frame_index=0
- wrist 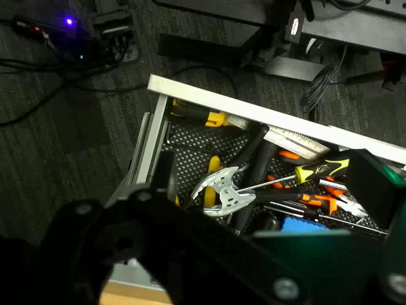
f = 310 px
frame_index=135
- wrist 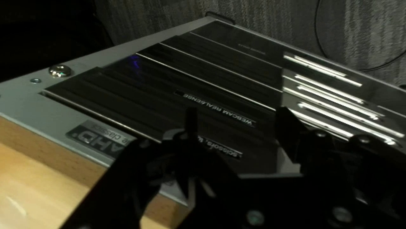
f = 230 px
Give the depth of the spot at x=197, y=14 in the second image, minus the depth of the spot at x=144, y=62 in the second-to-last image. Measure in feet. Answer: -0.6 ft
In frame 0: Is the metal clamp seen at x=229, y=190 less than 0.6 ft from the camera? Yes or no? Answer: no
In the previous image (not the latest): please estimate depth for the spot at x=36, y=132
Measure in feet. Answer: about 4.1 ft
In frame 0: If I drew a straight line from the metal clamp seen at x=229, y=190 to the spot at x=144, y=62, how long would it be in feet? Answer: about 3.1 ft
